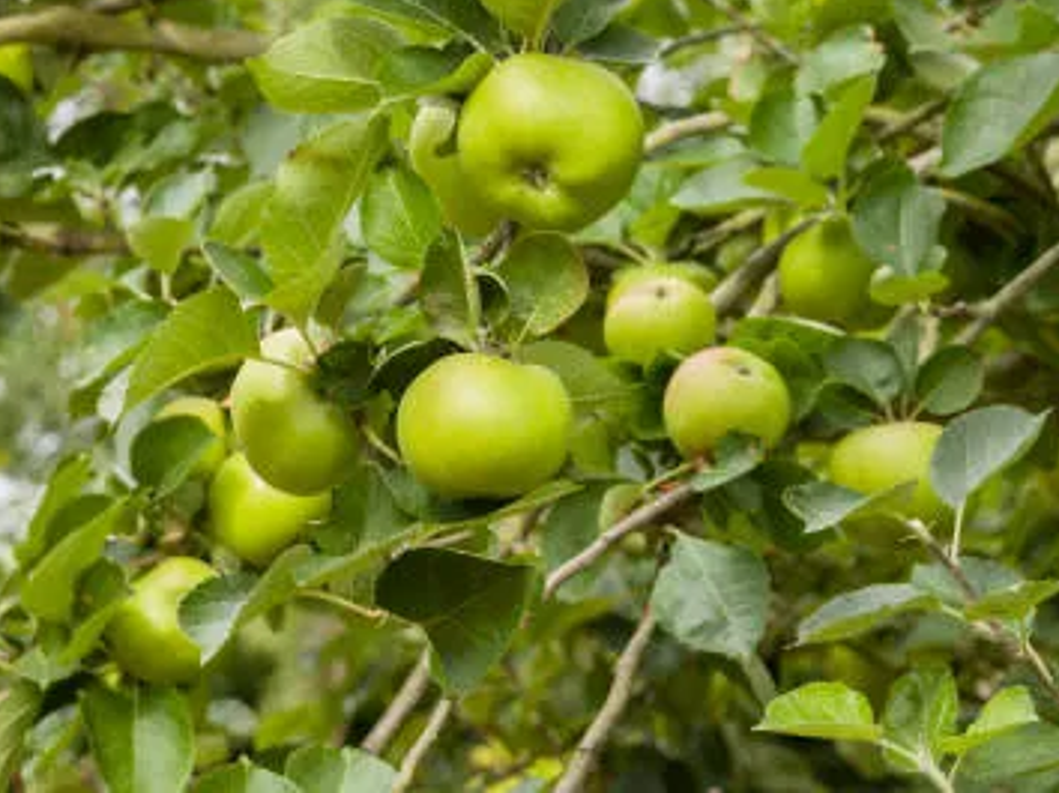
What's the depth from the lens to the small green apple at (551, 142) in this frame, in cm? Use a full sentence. The distance from the camera to the small green apple at (551, 142) is 110.1 centimetres.
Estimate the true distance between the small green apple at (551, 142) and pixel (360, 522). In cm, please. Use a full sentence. Pixel (360, 522) lies at a distance from the small green apple at (551, 142) of about 18.4 centimetres.
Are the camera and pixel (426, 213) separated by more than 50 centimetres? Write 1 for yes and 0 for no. 1
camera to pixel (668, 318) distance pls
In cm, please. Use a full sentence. In this image, the depth of pixel (668, 318) is roughly 132.9 centimetres.
